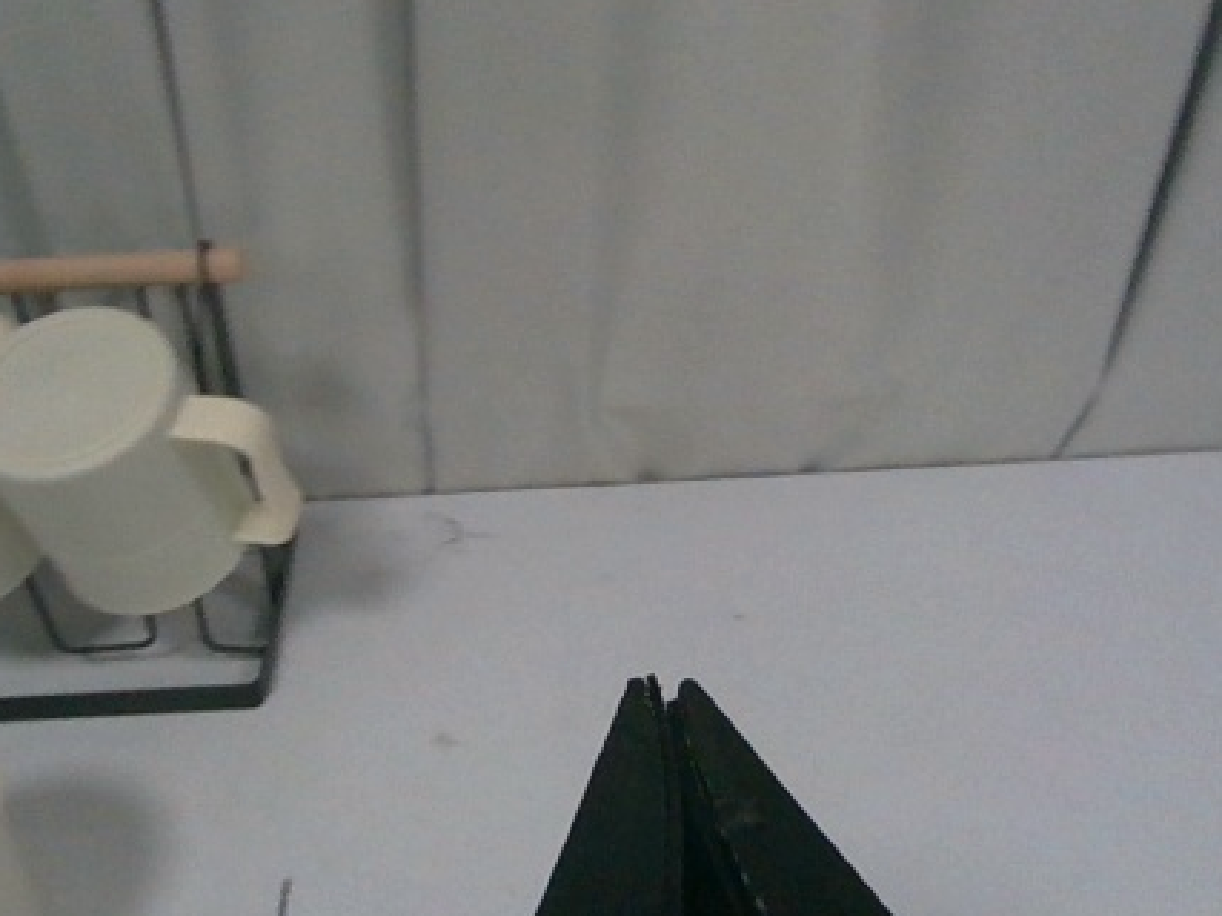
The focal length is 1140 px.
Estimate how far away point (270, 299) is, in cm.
51.4
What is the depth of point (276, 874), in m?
0.41
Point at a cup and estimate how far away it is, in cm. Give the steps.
Pixel: (144, 482)
Opposite edges: (31, 323), (225, 575)
Span in the image = √((225 − 31)² + (575 − 323)²) = 318 px
True span ≈ 11.8 cm
Distance from the camera = focal length × true span / span in the image = 1140 × 11.8 / 318 = 42.3 cm
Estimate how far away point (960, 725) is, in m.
0.46
